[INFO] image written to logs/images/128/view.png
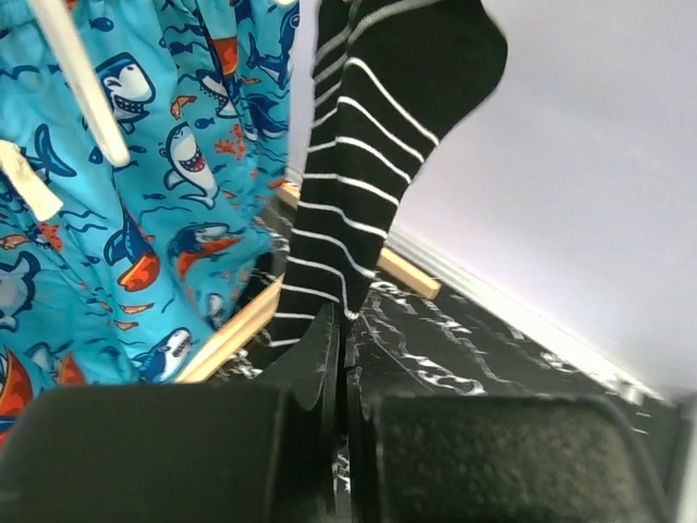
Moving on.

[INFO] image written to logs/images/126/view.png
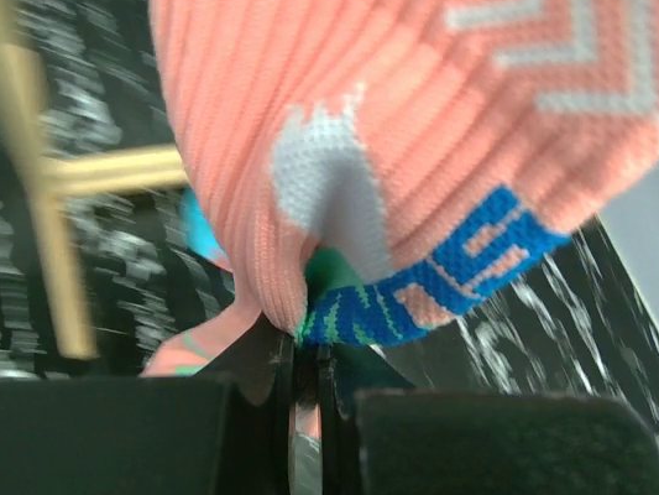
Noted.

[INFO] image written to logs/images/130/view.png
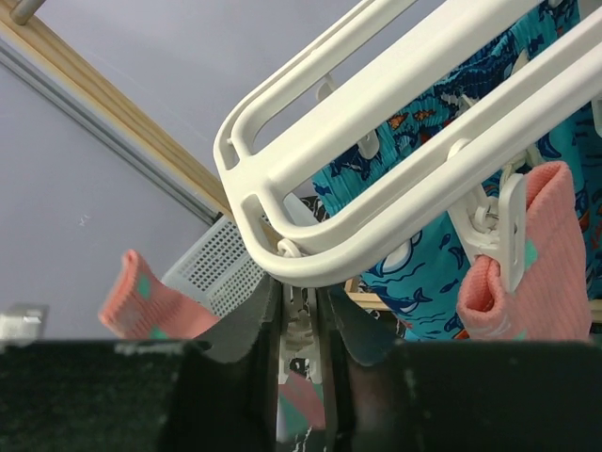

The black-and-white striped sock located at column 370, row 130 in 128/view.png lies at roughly 14 cm from the camera.
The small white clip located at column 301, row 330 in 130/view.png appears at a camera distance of 13 cm.
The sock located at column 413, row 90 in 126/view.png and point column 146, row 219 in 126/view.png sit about 39 cm from each other.
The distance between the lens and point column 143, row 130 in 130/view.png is 34 cm.
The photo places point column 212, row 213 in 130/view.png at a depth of 105 cm.
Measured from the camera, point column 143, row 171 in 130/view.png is 90 cm away.
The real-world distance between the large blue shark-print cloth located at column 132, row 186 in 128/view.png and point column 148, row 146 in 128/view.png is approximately 3 cm.
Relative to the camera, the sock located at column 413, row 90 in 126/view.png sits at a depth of 8 cm.
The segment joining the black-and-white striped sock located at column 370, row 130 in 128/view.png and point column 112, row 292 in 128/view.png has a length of 23 cm.
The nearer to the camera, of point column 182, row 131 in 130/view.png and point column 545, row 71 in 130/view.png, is point column 545, row 71 in 130/view.png.
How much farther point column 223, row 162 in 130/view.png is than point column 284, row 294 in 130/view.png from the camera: 4 cm.
